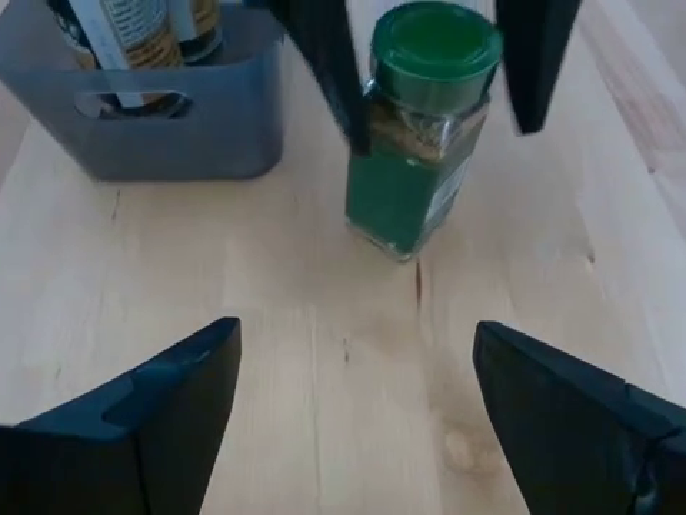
<question>In the approach direction, what's the distance between the fingertips and the round green lid? Use inches. Answer in a sentence.</question>
<answer>Along the gripper's pointing direction, the round green lid lies ahead of the fingertips by 2.8 inches.</answer>
<question>lateral offset of the round green lid from the gripper fingers? Use inches. Answer in a sentence.</question>
<answer>Relative to the jaws, the side-to-side position of the round green lid is 1.3 inches to the right.</answer>
